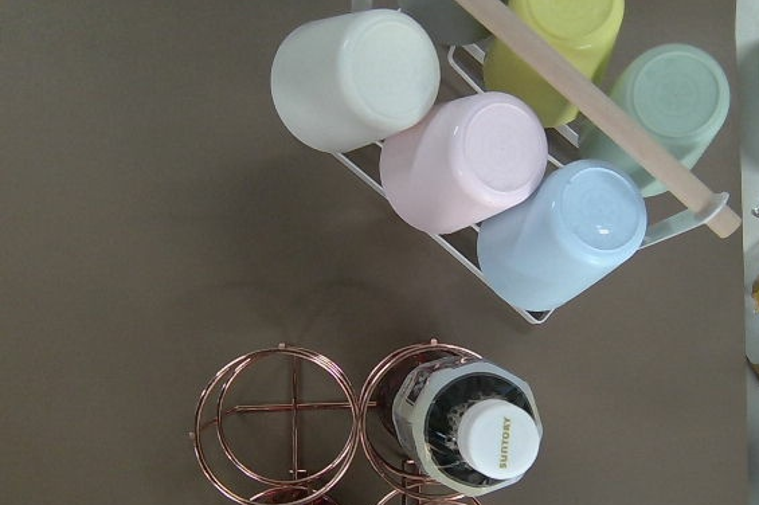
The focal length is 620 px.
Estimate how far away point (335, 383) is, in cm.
45.5
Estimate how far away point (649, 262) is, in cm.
49.1
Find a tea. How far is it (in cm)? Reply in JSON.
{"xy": [470, 419], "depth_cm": 26.0}
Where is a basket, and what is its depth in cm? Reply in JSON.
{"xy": [274, 429], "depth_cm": 44.7}
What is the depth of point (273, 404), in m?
0.45
